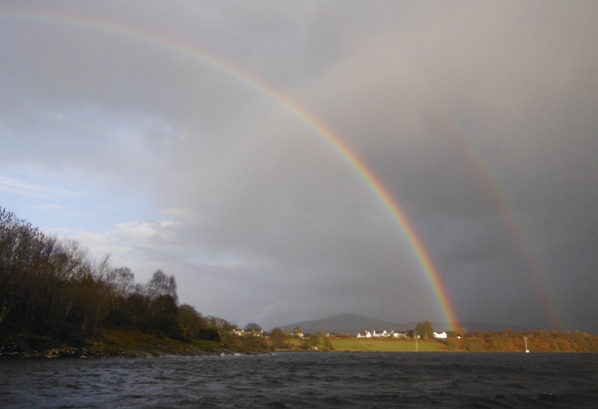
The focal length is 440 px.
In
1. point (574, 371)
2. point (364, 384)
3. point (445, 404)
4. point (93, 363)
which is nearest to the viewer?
point (445, 404)

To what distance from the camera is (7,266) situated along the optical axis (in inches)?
2359

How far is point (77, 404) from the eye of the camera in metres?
20.9

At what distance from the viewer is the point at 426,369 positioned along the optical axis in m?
62.6

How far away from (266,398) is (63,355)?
49.6 m

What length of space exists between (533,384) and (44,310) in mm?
68961

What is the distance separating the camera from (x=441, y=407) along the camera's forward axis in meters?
24.3

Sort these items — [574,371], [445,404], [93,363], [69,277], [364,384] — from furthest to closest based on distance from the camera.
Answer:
[69,277]
[574,371]
[93,363]
[364,384]
[445,404]

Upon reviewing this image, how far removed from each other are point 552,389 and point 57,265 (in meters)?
70.7

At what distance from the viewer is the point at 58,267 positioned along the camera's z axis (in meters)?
71.6

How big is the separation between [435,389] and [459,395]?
3517mm

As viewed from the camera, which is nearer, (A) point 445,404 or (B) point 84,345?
(A) point 445,404

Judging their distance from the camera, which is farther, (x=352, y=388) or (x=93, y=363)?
(x=93, y=363)

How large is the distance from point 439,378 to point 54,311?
59725mm

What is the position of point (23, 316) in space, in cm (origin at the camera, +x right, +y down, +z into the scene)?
(-4193, 1707, 6675)

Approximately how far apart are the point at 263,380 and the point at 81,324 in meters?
49.4

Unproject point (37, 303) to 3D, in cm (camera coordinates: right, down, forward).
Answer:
(-4115, 1554, 6906)

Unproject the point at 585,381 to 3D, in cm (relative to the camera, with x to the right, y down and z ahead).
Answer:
(2944, 1819, 4503)

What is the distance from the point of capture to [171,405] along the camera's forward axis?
72.2ft

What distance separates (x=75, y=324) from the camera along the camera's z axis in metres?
74.9

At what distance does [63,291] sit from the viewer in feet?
234

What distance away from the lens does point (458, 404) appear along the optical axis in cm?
2581
